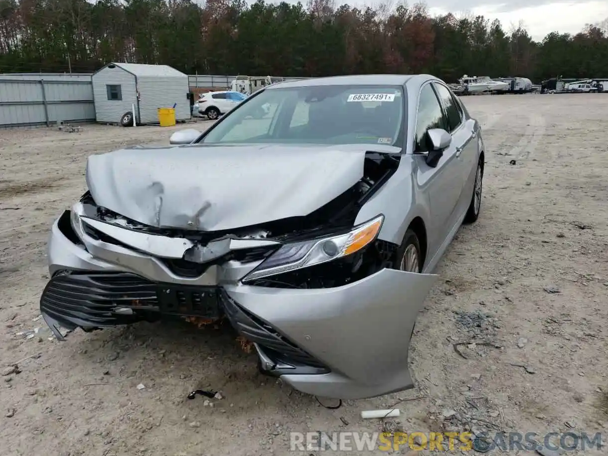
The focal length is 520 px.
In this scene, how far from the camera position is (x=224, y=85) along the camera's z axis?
4310 centimetres

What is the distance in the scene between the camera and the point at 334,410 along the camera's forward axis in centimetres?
256

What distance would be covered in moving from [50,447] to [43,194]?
626 cm

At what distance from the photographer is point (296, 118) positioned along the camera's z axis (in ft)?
13.2

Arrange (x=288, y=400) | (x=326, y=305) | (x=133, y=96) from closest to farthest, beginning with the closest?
(x=326, y=305) < (x=288, y=400) < (x=133, y=96)

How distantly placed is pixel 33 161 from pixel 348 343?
11.4 metres

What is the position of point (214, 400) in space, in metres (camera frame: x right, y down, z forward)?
(-0.46, 0.88, 2.62)

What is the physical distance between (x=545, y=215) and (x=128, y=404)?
529 cm

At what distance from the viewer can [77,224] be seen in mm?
2851

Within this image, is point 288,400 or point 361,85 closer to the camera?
point 288,400

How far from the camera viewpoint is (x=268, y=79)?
35169 mm

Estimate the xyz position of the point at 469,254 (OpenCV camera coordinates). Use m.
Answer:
(1.54, 0.25, 4.81)

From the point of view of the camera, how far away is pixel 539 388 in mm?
2736

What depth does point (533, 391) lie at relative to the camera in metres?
2.71

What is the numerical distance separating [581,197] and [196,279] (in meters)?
6.38

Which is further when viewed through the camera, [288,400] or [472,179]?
[472,179]

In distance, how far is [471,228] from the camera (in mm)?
5639

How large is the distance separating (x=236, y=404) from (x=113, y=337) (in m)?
1.11

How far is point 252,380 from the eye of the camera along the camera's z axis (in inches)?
109

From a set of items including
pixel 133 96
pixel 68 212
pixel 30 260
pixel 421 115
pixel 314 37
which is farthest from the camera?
pixel 314 37

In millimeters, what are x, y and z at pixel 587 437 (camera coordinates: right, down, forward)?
(1301, 961, 2377)

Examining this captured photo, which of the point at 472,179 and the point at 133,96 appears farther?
the point at 133,96

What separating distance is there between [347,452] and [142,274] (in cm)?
124
